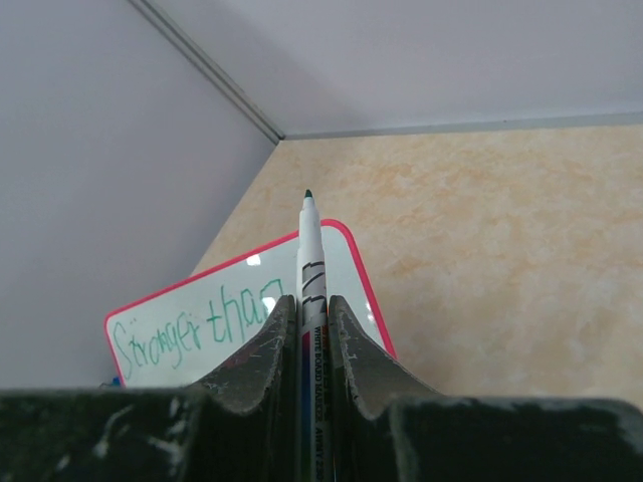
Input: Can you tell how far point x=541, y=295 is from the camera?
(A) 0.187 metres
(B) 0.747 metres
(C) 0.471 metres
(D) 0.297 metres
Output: C
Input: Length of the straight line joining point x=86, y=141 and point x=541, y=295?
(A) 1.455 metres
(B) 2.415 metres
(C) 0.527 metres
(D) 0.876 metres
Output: D
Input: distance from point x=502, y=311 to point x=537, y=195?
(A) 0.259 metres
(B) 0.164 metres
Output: B
